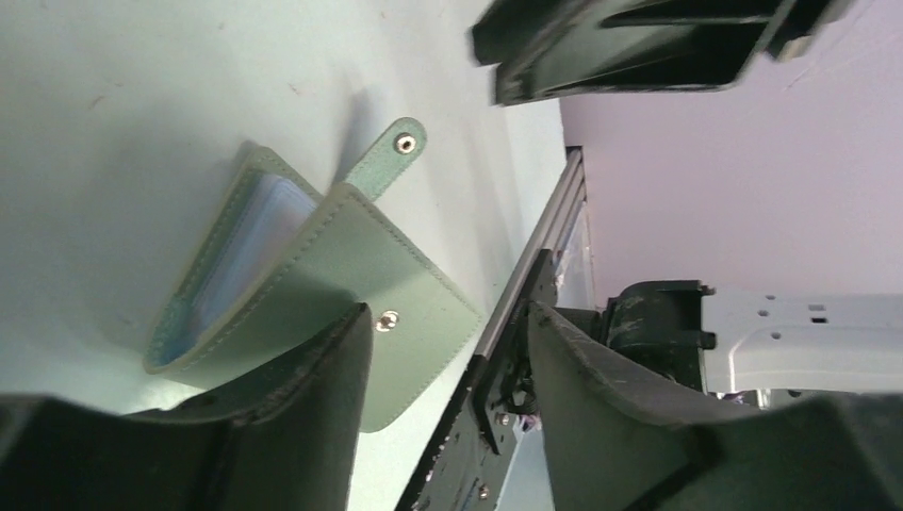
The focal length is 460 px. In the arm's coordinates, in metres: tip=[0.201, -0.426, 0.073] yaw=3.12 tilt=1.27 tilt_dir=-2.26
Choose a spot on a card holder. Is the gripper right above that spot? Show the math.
Card holder: pixel (349, 261)
Where the gripper would land: (399, 307)
Gap right in the picture ≈ -0.026 m
Gap up in the picture ≈ 0.017 m
Picture right, in the arm's axes = (cos(yaw), sin(yaw)) = (cos(3.12), sin(3.12)) = (-1.000, 0.022)
Picture up, in the arm's axes = (-sin(yaw), cos(yaw)) = (-0.022, -1.000)
Move = gap right · picture right + gap up · picture up = -0.026 · (-1.000, 0.022) + 0.017 · (-0.022, -1.000) = (0.026, -0.018) m
New position = tip + move = (0.201, -0.426) + (0.026, -0.018) = (0.227, -0.444) m
Distance to move = √(0.026² + (-0.018)²) = 0.032 m
Lined up (within 0.02 m)? 0.032 ≥ 0.02, so no
